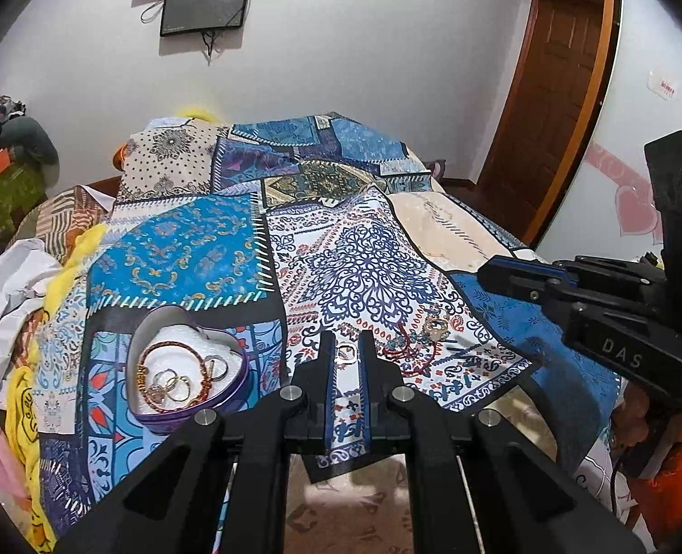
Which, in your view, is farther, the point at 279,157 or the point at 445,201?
the point at 279,157

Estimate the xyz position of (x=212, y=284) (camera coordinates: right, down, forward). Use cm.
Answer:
(-13.3, 0.8, 26.6)

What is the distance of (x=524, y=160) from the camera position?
4.968ft

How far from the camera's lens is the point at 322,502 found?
0.357 feet

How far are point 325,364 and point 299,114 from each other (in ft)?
5.064

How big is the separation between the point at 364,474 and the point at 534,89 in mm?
2247

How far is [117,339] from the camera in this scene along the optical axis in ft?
0.616

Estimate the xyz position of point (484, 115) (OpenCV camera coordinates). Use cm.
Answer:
(111.1, -125.0, 169.1)

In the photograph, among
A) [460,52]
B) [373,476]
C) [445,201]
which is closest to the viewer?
[373,476]

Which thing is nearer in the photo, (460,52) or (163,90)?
(163,90)

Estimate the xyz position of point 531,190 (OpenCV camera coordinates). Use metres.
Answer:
(1.286, -0.577, 1.495)

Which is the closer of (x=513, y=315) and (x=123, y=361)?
(x=123, y=361)

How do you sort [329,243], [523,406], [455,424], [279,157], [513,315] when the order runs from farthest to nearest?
[279,157]
[329,243]
[513,315]
[523,406]
[455,424]

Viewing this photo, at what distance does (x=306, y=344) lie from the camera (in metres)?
0.193

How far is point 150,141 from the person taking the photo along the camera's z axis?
461 millimetres

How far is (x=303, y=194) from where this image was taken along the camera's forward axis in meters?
0.450

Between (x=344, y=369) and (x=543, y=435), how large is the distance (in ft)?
0.478

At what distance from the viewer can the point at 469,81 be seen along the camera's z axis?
4.710ft

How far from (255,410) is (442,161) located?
1.859m

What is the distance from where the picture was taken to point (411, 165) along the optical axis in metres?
0.672

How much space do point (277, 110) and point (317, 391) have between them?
152.7cm

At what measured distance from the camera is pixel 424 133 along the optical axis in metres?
1.675

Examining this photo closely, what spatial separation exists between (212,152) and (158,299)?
44.6 centimetres
